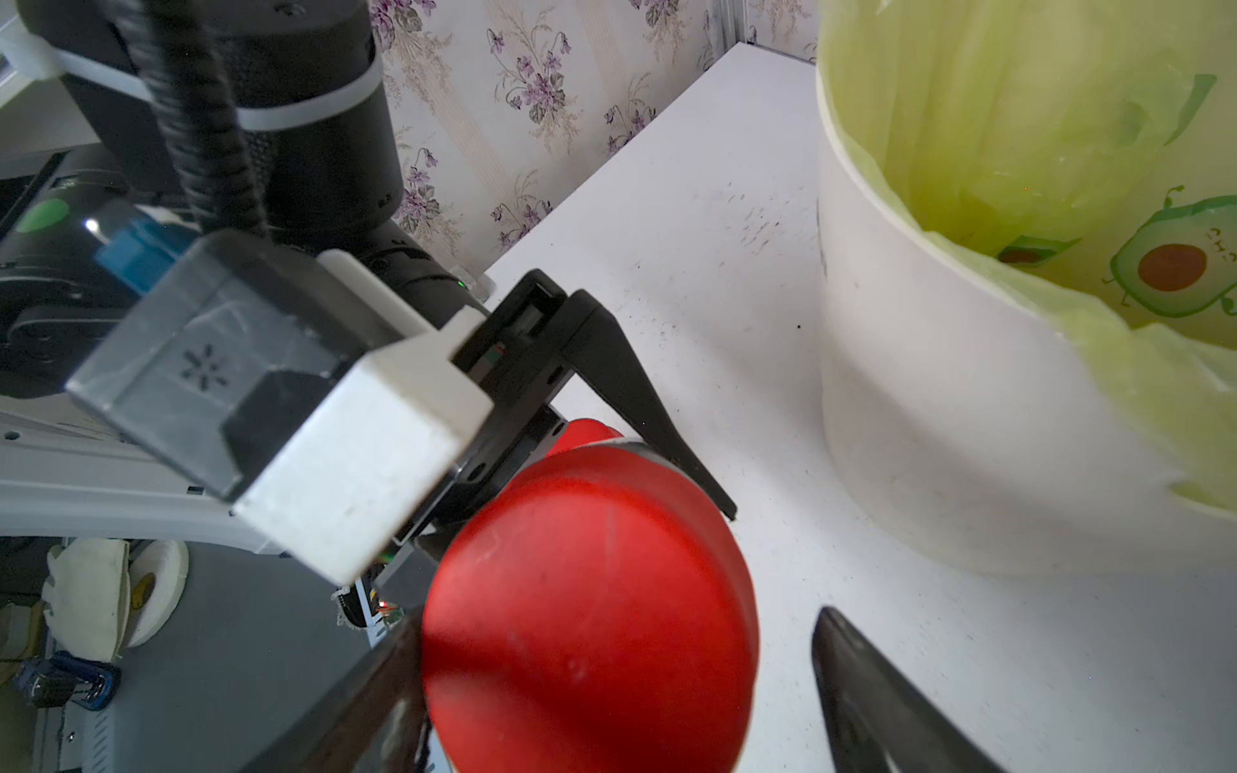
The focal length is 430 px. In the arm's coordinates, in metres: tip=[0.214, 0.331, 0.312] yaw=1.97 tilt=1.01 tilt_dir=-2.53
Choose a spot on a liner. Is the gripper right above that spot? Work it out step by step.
Liner: at (1003, 133)
Going straight down, the gripper lands at: (625, 631)
Gap right in the picture ~ 0.194 m
Gap up in the picture ~ 0.241 m
Picture right, in the arm's axes = (cos(yaw), sin(yaw)) = (cos(1.97), sin(1.97)) = (-0.389, 0.921)
Picture up, in the arm's axes = (-sin(yaw), cos(yaw)) = (-0.921, -0.389)
Move = gap right * picture right + gap up * picture up = 0.194 * (-0.389, 0.921) + 0.241 * (-0.921, -0.389) = (-0.297, 0.085) m
New position = tip + move = (0.214, 0.331) + (-0.297, 0.085) = (-0.083, 0.416) m
Distance to move = sqrt((-0.297)**2 + 0.085**2) = 0.309 m
Lined up (within 0.02 m)? 0.309 >= 0.02, so no
